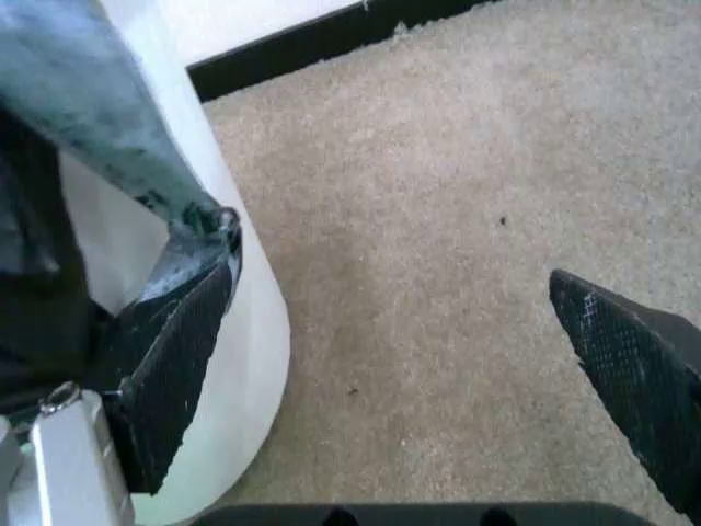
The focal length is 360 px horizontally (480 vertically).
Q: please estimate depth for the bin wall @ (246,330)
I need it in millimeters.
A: 268 mm
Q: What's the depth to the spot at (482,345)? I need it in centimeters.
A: 30.0 cm
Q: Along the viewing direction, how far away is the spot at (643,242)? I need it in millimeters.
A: 304 mm
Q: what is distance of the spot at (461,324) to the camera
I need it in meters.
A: 0.314 m
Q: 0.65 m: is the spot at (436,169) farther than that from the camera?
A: no
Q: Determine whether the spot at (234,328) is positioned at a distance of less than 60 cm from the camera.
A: yes
